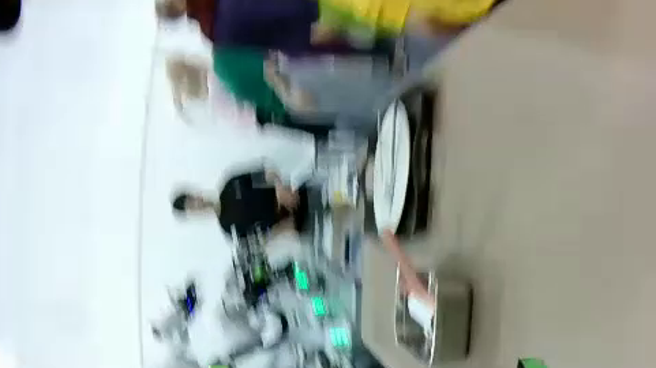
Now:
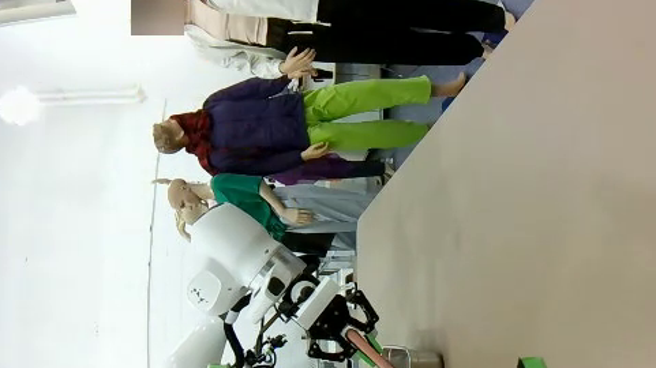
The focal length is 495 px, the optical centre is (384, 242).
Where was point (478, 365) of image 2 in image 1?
[519, 308]
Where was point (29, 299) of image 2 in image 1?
[22, 187]
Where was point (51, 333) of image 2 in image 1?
[43, 222]
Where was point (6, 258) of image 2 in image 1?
out of view
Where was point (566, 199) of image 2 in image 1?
out of view
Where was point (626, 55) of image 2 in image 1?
out of view
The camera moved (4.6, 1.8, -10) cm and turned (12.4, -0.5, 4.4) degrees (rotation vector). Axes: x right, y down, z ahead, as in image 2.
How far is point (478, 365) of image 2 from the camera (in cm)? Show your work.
In image 1: (519, 308)
Lens distortion: small
With the camera's turn undone = (519, 308) rotated by (-12.4, 0.5, -4.4) degrees = (540, 411)
Shift in x = 540 - 478 = 62 px
Pixels from centre = 540 - 384 = 156 px
Depth = (focal length * move right - pixels from centre * move ahead) / shift = (495 * 4.6 - 156 * (-10)) / 62 = (2277 - (-1560)) / 62 = 3837 / 62 = 61.9 cm
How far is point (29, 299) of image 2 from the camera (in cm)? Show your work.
In image 1: (22, 187)
Lens distortion: too large to triangulate
Depth ~ 408.4 cm
